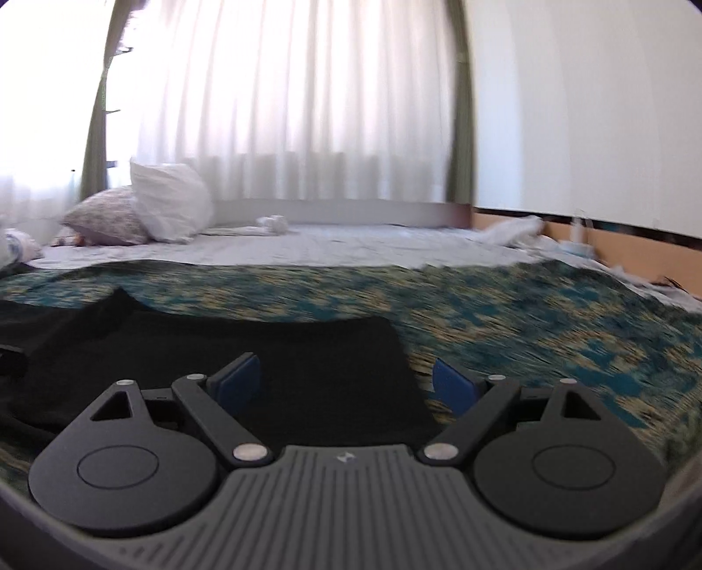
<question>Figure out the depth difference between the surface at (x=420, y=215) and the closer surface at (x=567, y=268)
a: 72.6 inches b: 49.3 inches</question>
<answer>b</answer>
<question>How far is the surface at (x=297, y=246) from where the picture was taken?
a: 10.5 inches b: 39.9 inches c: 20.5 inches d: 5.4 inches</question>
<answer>b</answer>
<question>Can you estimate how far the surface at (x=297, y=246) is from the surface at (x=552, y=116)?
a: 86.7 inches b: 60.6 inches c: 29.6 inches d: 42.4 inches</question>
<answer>d</answer>
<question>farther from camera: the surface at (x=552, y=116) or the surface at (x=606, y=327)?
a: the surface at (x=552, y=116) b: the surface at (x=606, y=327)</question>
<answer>a</answer>
